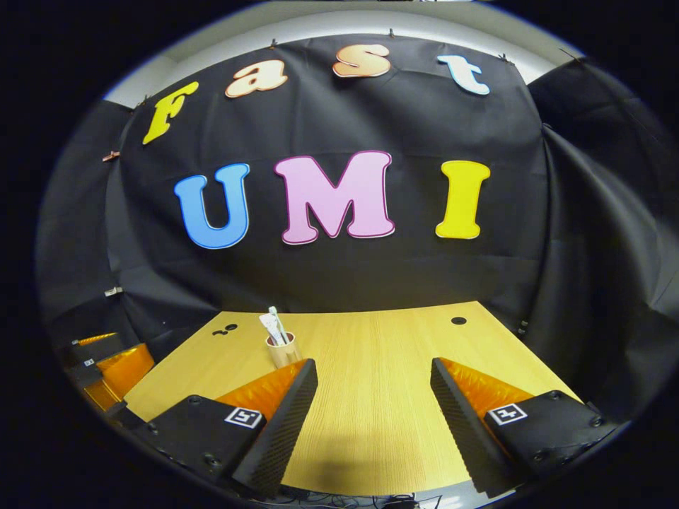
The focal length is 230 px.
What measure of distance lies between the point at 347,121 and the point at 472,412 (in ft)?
2.39

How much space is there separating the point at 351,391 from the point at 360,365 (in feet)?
0.34

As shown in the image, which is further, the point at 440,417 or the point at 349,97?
the point at 349,97

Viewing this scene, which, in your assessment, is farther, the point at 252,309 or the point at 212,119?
the point at 252,309

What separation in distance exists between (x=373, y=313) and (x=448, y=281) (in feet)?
0.99

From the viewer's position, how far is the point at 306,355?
1.926 ft

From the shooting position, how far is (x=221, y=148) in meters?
0.60

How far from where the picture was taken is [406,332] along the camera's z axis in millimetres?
647

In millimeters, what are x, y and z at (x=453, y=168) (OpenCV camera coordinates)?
(340, -305, 589)

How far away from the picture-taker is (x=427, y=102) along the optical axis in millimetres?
518

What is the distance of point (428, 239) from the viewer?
679 millimetres

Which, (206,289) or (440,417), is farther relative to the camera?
(206,289)

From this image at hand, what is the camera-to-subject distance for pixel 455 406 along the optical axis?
78mm

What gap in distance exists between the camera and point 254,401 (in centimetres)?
8.8

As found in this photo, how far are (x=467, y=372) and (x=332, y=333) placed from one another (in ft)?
2.11

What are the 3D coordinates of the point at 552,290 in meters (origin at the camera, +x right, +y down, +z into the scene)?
(0.792, 0.153, 0.566)

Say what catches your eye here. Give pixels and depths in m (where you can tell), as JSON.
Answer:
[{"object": "brush", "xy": [276, 321]}, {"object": "desktop", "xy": [376, 396], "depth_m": 0.396}]

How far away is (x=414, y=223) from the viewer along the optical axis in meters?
0.67
